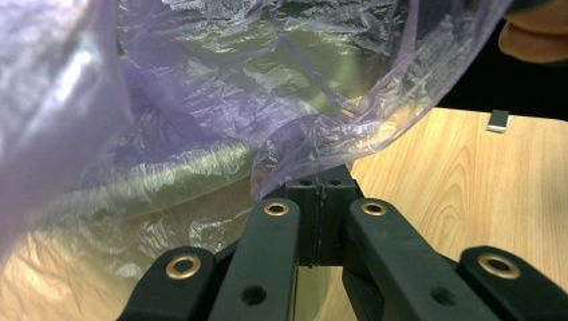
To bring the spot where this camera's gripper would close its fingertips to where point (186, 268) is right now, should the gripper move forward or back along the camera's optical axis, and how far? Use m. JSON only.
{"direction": "back", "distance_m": 0.056}

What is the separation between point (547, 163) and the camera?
1.127 ft

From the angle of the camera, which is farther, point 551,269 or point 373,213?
point 551,269

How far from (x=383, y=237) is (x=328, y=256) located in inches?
1.01

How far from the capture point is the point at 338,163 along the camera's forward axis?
3.87 inches

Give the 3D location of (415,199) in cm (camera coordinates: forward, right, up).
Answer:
(33.1, 15.0, -4.5)

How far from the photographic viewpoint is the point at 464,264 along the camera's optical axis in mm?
57

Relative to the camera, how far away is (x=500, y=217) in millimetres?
294

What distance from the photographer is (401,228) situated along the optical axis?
0.219 feet

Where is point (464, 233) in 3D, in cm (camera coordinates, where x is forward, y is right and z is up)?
(28.6, 17.9, -7.2)

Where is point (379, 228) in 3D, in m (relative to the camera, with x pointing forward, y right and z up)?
(0.067, 0.022, -0.016)

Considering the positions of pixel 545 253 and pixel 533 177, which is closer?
pixel 545 253

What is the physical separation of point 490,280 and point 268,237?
4.3cm

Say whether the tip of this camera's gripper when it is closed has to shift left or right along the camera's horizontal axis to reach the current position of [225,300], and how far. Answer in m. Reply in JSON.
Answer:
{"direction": "left", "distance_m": 0.019}

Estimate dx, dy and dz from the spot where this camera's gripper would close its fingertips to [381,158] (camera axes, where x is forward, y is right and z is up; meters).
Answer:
(0.288, 0.124, 0.011)

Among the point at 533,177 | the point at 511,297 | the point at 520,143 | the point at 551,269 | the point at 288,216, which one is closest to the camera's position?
the point at 511,297

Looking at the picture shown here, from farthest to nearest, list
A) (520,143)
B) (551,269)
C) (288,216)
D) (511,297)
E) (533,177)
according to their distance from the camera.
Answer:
(520,143) > (533,177) > (551,269) > (288,216) > (511,297)

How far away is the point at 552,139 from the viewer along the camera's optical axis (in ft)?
1.233

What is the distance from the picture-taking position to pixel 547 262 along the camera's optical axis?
9.87 inches

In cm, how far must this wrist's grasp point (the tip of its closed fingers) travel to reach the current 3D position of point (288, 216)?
4.3

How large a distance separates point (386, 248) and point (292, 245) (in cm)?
2.0

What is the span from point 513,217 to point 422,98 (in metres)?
0.265

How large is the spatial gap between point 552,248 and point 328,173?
293mm

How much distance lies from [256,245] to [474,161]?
395 millimetres

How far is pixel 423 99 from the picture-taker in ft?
0.372

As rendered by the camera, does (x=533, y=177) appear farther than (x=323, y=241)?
Yes

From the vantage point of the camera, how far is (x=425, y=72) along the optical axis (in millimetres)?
113
